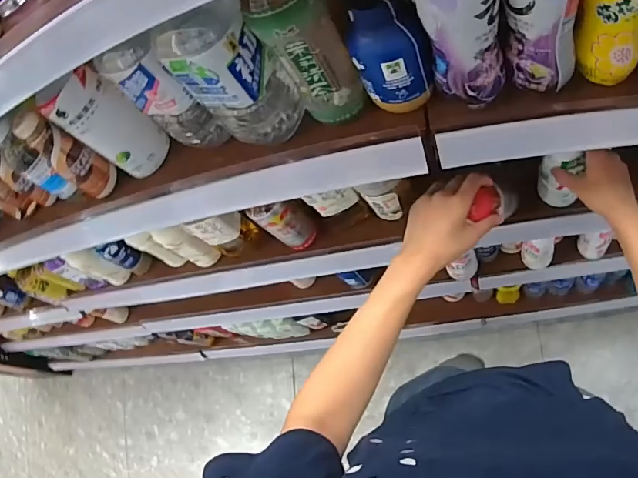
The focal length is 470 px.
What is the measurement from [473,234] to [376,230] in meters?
0.292

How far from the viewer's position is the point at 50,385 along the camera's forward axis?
237.3cm

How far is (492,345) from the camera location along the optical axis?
56.68 inches

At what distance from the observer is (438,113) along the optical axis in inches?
17.02

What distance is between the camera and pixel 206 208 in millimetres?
617

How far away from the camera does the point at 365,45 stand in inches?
14.60

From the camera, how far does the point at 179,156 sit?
55.3cm

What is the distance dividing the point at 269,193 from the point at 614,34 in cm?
44.3

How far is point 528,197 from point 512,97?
30.5 centimetres

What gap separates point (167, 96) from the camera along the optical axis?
43.1cm

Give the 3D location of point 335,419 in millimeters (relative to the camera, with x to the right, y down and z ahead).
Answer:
(12, 167, 417)

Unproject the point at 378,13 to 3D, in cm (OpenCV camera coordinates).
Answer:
(4.2, -18.1, 34.4)

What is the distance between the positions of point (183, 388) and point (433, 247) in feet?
5.633

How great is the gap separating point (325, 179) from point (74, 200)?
370 mm

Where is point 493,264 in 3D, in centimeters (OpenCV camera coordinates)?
(38.1, 5.5, 98.8)

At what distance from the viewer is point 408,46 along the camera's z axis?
1.200 feet

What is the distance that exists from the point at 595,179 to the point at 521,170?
184mm

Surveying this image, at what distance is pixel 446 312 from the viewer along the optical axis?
1304 millimetres
